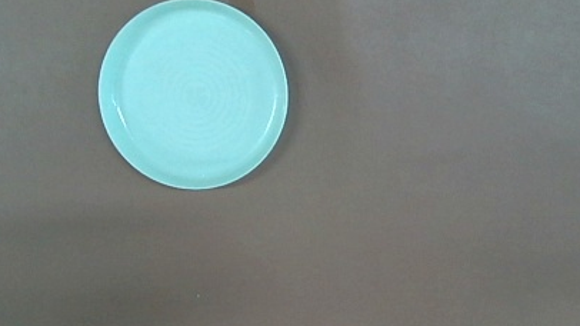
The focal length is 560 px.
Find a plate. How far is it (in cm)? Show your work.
Location: (193, 77)
Opposite edges: (99, 94), (287, 94)
Apparent size = 287 - 99 = 188 px
Physical size ≈ 18.6 cm
Distance = focal length · physical size / apparent size = 560 · 18.6 / 188 = 55.4 cm
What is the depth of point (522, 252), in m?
0.576
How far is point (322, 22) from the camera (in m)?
0.546
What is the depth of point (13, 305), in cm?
58.3
